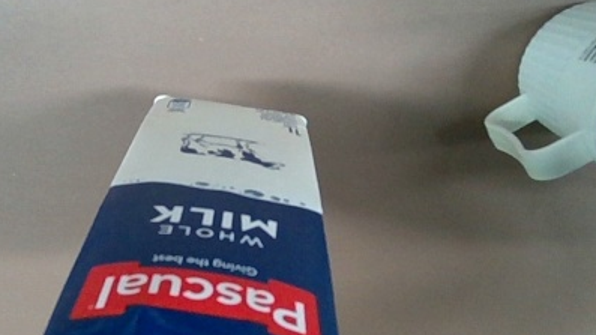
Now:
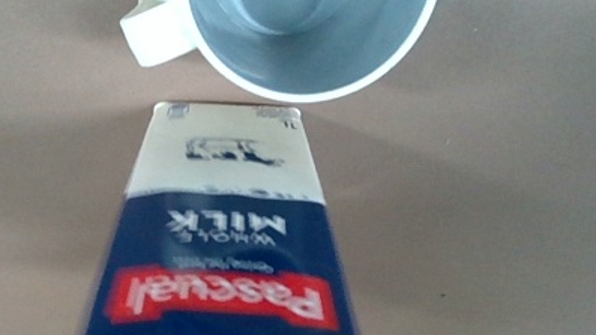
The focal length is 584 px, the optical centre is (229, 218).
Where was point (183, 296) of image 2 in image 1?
moved
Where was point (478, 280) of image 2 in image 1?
out of view
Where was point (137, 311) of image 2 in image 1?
moved
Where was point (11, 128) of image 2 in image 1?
[365, 227]
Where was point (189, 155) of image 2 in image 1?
moved
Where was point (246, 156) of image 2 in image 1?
moved
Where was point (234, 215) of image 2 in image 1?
moved
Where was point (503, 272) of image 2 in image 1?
out of view
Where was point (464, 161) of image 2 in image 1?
out of view
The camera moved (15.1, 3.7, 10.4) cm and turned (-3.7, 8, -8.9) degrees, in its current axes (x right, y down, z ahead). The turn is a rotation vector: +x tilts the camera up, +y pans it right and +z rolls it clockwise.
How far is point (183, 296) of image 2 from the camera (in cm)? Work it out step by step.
Match in image 1: it moved, so can't triangulate
Depth ≈ 14.6 cm
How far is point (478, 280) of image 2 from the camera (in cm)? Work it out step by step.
Match in image 1: out of view, so can't triangulate
Depth ≈ 34.9 cm
